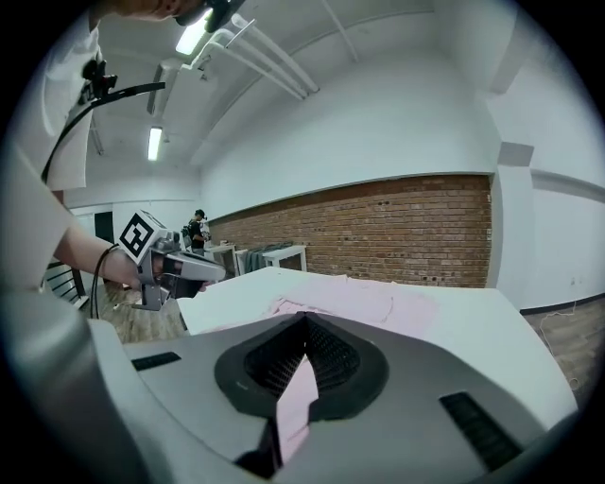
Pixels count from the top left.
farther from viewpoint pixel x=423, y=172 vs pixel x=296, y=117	Pixel x=296, y=117.
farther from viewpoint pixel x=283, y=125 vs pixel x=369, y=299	Pixel x=283, y=125.
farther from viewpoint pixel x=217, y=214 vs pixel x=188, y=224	Pixel x=217, y=214.
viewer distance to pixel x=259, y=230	2.38m.
